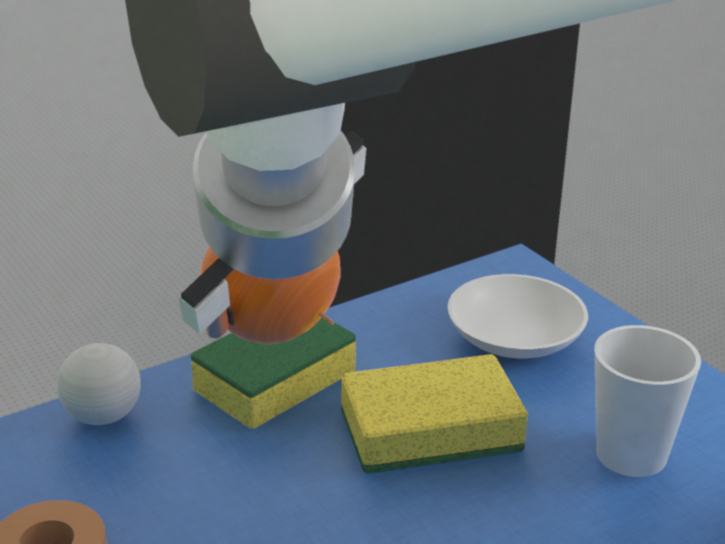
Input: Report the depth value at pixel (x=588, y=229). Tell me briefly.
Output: The image puts pixel (x=588, y=229) at a depth of 3094 mm.
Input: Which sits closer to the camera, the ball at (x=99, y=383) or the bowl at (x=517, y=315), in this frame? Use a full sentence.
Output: Looking at the ball at (x=99, y=383) and the bowl at (x=517, y=315), the camera sits closer to the ball.
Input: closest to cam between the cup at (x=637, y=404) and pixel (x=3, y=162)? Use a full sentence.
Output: Looking at the cup at (x=637, y=404) and pixel (x=3, y=162), the camera sits closer to the cup at (x=637, y=404).
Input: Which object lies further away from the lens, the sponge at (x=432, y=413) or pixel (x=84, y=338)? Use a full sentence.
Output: Between the sponge at (x=432, y=413) and pixel (x=84, y=338), the more distant from the lens is pixel (x=84, y=338).
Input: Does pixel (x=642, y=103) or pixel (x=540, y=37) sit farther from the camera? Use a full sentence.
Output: In terms of distance to the camera, between pixel (x=642, y=103) and pixel (x=540, y=37) the larger belongs to pixel (x=642, y=103).
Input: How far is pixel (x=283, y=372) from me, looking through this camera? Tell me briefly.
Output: The distance from the camera to pixel (x=283, y=372) is 843 mm.
